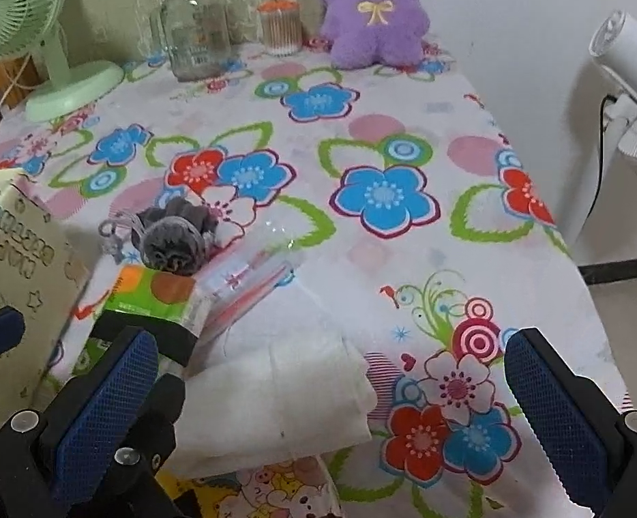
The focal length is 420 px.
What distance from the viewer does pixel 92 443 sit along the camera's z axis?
7.5 centimetres

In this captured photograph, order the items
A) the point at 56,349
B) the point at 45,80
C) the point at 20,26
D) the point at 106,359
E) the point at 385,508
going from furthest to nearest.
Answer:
the point at 45,80 > the point at 20,26 > the point at 56,349 > the point at 385,508 > the point at 106,359

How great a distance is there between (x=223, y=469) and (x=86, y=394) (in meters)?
0.084

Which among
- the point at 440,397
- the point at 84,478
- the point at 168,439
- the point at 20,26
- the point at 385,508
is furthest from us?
the point at 20,26

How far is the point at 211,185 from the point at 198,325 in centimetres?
15.8

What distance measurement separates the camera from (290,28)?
1.671 feet

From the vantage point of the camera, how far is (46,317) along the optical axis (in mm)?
221

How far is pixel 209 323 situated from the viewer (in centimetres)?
23.1

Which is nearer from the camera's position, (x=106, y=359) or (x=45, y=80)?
(x=106, y=359)

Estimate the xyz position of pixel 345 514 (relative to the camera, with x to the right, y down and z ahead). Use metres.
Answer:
(0.011, 0.116, 0.165)

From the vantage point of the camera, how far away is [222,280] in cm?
24.1

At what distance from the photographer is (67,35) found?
56.1 cm

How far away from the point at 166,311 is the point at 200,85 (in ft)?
1.268

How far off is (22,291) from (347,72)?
42.8 cm

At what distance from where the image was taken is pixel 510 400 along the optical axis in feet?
0.630

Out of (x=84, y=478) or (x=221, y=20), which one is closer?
(x=84, y=478)

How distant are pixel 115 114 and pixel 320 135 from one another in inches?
10.86

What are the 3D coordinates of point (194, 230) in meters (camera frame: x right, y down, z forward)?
(-0.078, -0.017, 0.256)

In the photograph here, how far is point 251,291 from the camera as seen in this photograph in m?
0.243

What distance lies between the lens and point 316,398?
0.151 m

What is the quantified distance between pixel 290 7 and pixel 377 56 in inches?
5.11

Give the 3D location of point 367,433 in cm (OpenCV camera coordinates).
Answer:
(1.8, 6.5, 14.6)

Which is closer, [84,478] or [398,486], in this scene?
[84,478]
